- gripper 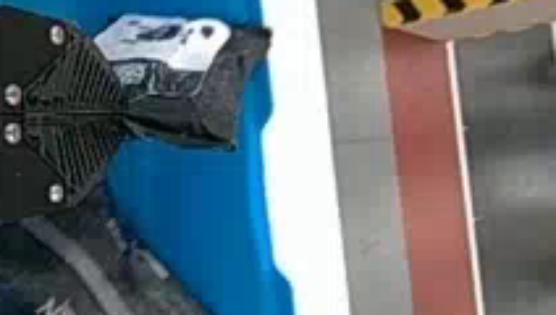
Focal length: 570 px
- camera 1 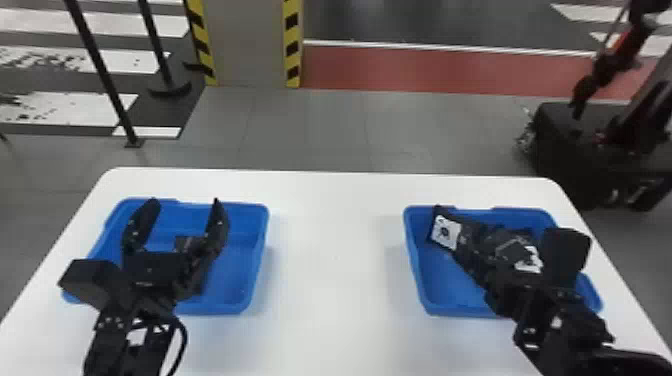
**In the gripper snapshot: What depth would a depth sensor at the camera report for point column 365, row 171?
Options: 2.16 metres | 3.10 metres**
2.16 metres

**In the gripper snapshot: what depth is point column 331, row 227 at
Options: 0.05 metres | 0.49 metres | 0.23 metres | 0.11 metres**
0.49 metres

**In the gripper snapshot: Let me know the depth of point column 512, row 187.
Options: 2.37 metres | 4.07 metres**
4.07 metres

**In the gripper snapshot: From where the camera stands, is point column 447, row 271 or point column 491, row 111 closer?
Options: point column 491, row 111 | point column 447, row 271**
point column 447, row 271

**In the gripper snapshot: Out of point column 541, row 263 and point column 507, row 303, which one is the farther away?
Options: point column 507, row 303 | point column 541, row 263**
point column 541, row 263

